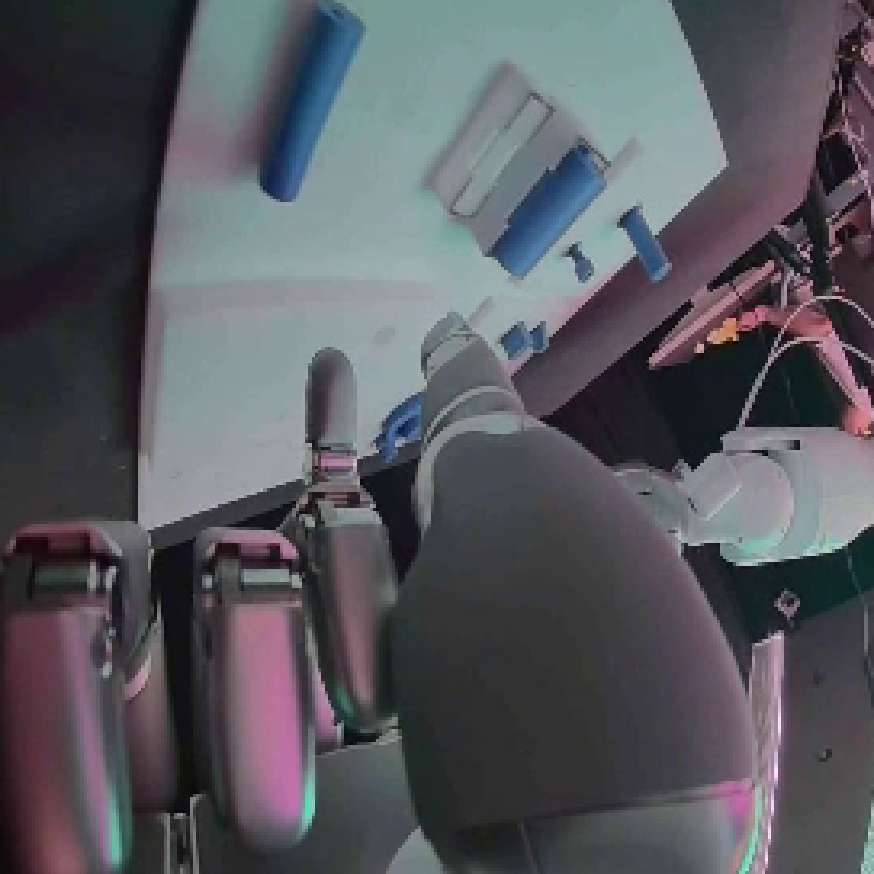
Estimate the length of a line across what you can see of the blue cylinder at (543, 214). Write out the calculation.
True size ~ 5.9 cm
Opposite edges: (502, 261), (594, 158)
Apparent size = sqrt((594 - 502)**2 + (261 - 158)**2) = 138 px
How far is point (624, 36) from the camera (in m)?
0.132
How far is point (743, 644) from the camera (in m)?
2.375
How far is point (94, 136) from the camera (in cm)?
8.5
